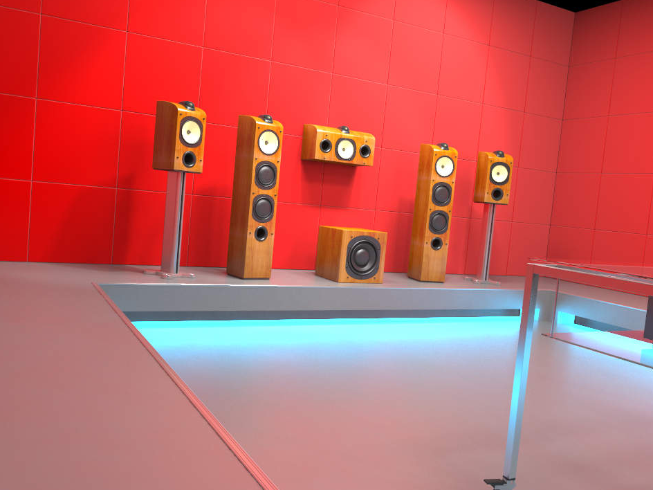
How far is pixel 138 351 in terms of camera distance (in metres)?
2.01

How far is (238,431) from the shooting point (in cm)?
206

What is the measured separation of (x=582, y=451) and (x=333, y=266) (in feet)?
7.53

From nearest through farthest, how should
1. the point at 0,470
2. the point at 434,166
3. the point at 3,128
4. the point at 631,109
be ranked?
the point at 0,470 → the point at 3,128 → the point at 434,166 → the point at 631,109

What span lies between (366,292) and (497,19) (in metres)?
2.88

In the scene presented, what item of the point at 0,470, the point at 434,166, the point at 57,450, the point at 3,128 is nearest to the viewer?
the point at 0,470

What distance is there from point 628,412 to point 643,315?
1724 millimetres

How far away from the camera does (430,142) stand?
16.8 feet

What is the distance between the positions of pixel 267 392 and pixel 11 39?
8.80 feet

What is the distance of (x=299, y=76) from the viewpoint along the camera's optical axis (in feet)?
14.8

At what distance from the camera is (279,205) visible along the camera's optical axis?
454 cm

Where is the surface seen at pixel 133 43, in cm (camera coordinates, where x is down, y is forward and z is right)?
(-129, 394, -124)

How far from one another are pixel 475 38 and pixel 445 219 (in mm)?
1725

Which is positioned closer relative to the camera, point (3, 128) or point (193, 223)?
point (3, 128)

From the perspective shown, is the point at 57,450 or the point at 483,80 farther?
the point at 483,80

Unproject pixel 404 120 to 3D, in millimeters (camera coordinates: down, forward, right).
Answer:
(-1007, 4977, 631)

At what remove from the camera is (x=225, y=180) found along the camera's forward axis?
432 centimetres

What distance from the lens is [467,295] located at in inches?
176

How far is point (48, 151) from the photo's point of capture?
377cm

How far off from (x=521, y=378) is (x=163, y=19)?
11.1 feet

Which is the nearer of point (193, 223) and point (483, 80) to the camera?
point (193, 223)

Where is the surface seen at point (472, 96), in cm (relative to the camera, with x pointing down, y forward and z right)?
(-128, 528, 126)

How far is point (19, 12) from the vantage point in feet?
11.9
